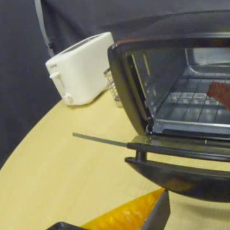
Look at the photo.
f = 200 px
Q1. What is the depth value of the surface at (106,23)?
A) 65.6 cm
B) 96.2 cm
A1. A

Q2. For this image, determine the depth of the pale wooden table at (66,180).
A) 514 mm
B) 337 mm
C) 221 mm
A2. B

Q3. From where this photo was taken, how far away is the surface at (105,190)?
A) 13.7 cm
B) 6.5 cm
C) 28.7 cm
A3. C

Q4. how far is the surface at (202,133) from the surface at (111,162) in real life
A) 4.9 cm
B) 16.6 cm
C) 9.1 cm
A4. B

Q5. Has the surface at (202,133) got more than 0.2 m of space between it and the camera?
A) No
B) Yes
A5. B

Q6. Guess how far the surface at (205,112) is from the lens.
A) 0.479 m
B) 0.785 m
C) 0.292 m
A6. C

